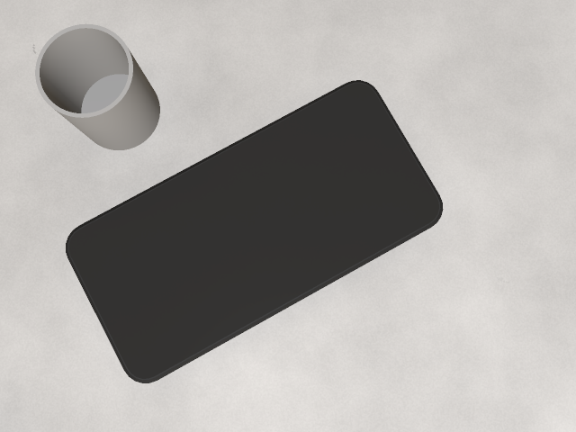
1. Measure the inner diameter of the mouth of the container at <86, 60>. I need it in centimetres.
approx. 3.2 centimetres
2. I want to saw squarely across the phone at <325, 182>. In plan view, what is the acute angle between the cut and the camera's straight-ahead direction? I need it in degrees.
approx. 29 degrees
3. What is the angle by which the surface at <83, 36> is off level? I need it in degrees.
approx. 90 degrees
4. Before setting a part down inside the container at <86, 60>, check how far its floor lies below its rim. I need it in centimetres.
approx. 4.5 centimetres
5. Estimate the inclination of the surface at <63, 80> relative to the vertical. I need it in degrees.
approx. 0 degrees
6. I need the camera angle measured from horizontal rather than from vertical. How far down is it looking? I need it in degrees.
approx. 82 degrees
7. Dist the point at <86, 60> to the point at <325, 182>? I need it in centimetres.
approx. 10.9 centimetres
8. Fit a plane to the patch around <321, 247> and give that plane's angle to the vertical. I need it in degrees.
approx. 90 degrees
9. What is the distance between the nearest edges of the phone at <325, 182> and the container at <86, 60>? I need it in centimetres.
approx. 2.1 centimetres
